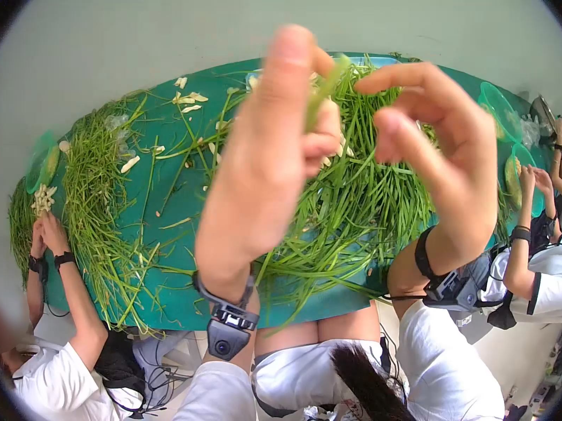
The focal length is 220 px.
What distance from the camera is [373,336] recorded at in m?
0.462

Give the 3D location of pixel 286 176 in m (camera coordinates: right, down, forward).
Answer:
(0.002, -0.013, 0.081)

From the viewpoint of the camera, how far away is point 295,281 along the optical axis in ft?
1.145

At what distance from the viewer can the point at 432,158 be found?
88 mm

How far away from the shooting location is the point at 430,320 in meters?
0.198

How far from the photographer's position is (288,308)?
1.156 ft

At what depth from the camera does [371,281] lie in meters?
0.340

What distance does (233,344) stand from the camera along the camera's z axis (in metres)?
0.134

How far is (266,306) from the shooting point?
1.113 ft

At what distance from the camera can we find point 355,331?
1.493 feet

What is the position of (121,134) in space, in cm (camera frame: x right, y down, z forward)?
(-39.8, -18.6, 40.2)
